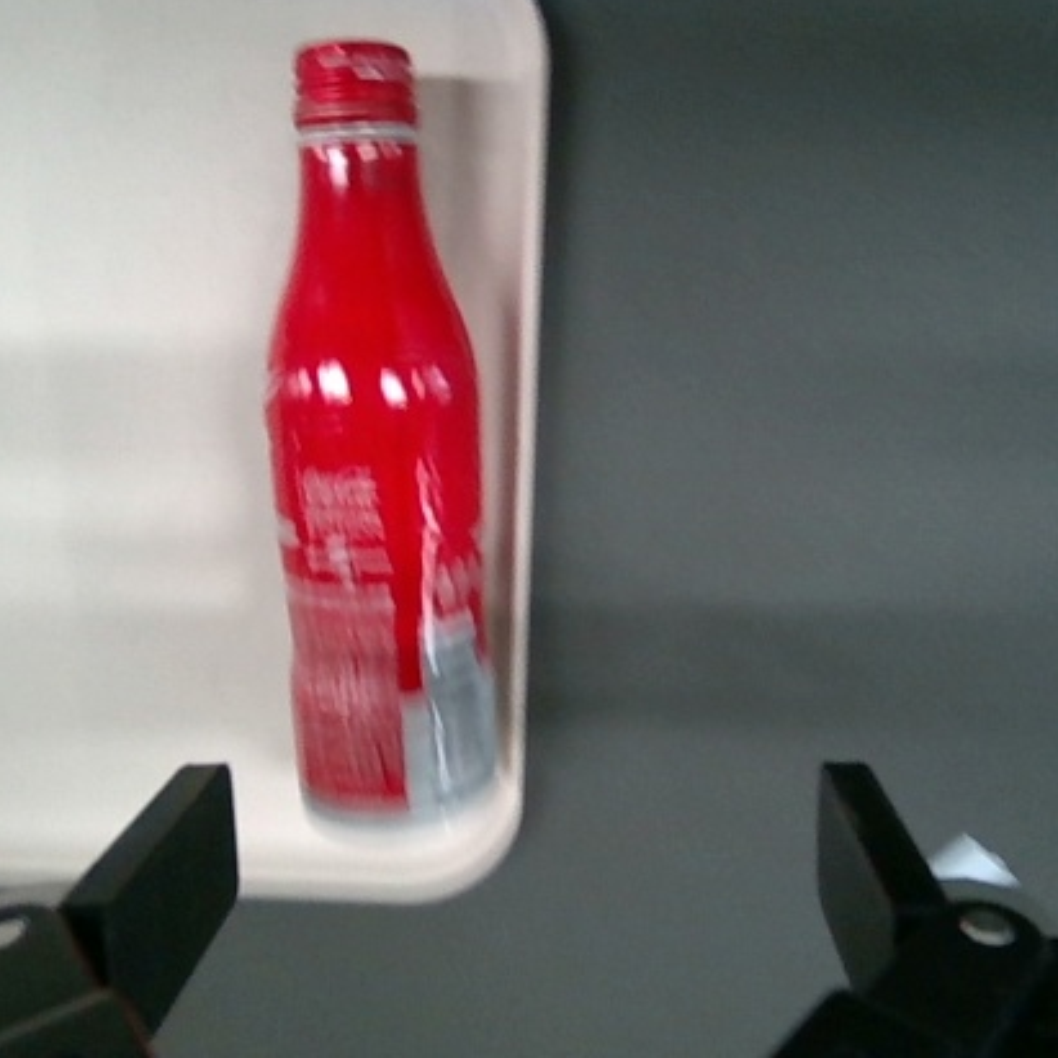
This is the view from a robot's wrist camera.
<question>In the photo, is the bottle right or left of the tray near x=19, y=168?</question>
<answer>Right.</answer>
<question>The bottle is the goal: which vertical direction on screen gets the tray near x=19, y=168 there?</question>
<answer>Down.</answer>
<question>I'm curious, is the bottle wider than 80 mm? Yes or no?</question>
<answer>No.</answer>
